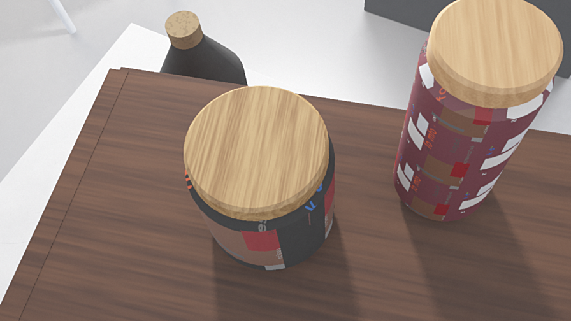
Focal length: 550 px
How much is the distance from the jar at (473, 102) to the spot at (460, 68) in cm?
1.7 cm.
If you measured from the camera, would the spot at (464, 259) or the jar at (473, 102) be closer?
(A) the jar at (473, 102) (B) the spot at (464, 259)
A
Can you tell if the spot at (44, 285) is more than 16 cm away from the camera?
(A) Yes (B) No
A
